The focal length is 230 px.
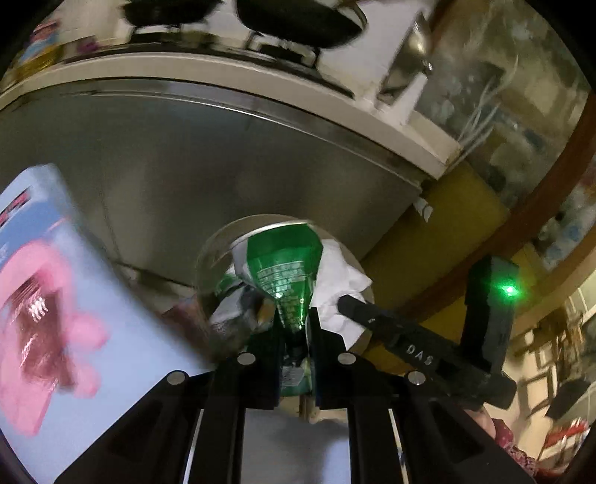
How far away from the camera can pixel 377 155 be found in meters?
0.366

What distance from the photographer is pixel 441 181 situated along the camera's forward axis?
0.392 metres

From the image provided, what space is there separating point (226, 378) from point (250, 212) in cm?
44.6

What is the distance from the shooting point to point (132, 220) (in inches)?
19.95

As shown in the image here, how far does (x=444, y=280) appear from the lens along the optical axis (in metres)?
0.339

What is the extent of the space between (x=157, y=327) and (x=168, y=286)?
72.4 cm

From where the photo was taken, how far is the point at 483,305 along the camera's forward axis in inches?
4.52

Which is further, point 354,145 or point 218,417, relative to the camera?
point 354,145

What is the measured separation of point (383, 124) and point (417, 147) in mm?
78

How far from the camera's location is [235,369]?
73 millimetres

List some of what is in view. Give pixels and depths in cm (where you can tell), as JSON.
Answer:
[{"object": "green light", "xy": [508, 290]}, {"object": "green can", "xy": [289, 267], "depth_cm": 12.0}]

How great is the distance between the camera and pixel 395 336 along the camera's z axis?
0.130m

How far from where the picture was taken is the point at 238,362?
0.252 ft

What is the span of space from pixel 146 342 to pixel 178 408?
10.3 centimetres

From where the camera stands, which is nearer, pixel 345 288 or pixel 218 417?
pixel 218 417

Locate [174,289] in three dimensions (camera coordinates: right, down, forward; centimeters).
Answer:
(-44.5, 12.2, 76.2)

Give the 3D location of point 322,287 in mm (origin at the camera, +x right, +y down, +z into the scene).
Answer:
(25, 29, 204)

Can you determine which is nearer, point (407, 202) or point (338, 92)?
point (338, 92)
